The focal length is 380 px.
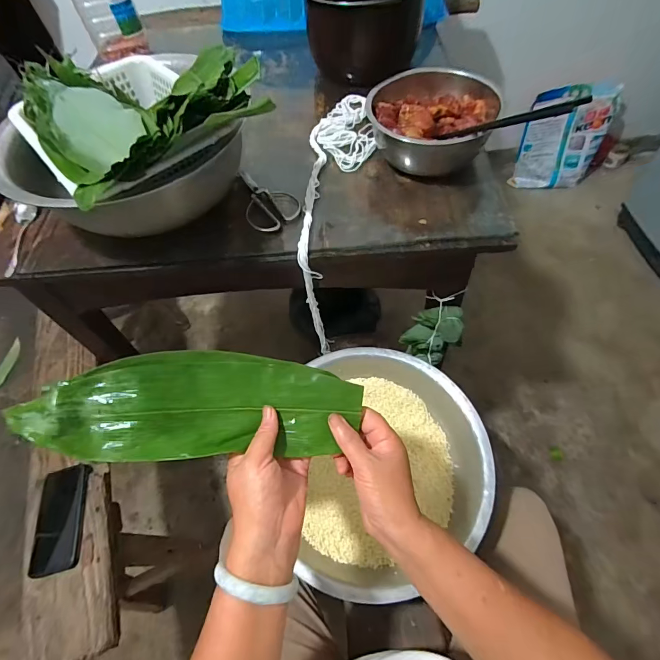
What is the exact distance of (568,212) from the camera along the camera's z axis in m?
1.552

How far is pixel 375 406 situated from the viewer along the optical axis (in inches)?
26.48

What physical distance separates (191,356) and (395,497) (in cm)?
24.2

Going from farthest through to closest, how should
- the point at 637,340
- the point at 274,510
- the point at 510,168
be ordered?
the point at 510,168
the point at 637,340
the point at 274,510

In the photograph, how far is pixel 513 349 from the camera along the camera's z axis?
4.202 feet

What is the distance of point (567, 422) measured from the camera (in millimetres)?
1136

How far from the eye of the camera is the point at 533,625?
31.9cm

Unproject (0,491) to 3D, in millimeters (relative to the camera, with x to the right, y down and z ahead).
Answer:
(-1029, 506, 1177)

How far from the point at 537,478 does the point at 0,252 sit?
1.308 meters

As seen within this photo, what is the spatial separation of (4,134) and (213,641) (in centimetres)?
64.5

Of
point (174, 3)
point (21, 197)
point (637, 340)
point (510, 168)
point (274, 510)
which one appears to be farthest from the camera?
point (510, 168)

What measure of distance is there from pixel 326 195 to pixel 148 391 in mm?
378

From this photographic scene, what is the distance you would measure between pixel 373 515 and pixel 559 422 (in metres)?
1.035

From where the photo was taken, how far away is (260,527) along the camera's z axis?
325 mm

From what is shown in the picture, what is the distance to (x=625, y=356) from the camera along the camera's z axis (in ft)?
4.134

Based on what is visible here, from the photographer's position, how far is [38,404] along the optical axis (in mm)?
340

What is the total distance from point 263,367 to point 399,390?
356 mm

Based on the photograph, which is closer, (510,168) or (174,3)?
(174,3)

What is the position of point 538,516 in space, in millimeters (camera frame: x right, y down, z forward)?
(327, 293, 592)

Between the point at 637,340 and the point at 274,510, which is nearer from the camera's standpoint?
the point at 274,510

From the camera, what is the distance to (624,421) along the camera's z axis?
3.681ft

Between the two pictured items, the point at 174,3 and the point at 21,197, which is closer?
the point at 21,197

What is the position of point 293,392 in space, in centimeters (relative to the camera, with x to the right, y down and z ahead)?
(-3.8, 6.5, 39.3)
